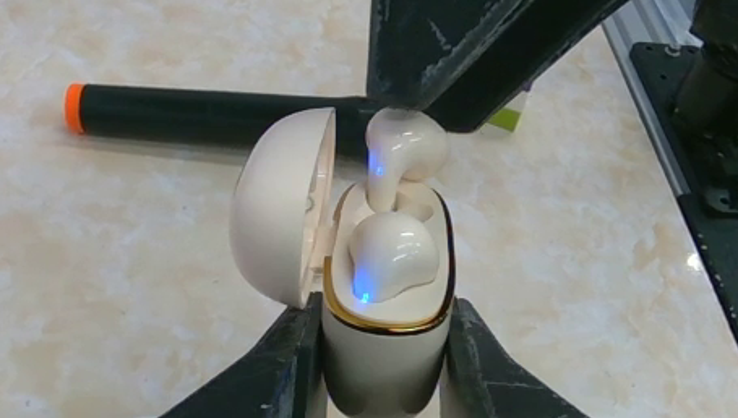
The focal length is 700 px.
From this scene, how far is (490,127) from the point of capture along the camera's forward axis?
0.540m

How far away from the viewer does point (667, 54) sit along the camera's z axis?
2.025 feet

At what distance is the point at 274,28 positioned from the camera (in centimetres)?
58.6

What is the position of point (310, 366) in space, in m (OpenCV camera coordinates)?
(-0.009, 0.025, 0.109)

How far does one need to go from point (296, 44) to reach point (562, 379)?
33.8 cm

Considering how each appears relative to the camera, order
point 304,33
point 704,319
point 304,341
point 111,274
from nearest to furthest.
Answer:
point 304,341, point 111,274, point 704,319, point 304,33

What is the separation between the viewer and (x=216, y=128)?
1.540 ft

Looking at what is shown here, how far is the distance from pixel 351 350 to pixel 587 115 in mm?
496

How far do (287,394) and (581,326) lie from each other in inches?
14.39

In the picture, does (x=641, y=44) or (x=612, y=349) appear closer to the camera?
(x=612, y=349)

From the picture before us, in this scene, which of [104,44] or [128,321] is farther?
[104,44]

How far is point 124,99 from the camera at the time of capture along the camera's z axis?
0.464 m

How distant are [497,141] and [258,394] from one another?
457mm

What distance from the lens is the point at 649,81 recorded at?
1.939 ft

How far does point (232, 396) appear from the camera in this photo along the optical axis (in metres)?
0.091

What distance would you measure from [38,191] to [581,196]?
0.365 metres

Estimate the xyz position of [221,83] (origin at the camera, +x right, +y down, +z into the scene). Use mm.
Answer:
(-111, -94, 532)

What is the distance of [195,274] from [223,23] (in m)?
0.253

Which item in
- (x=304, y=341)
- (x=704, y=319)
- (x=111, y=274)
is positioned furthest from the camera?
(x=704, y=319)

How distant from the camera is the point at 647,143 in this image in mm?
550

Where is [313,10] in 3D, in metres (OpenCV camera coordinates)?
(-0.047, -0.171, 0.610)

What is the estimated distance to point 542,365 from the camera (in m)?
0.406

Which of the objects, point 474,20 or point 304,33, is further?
point 304,33
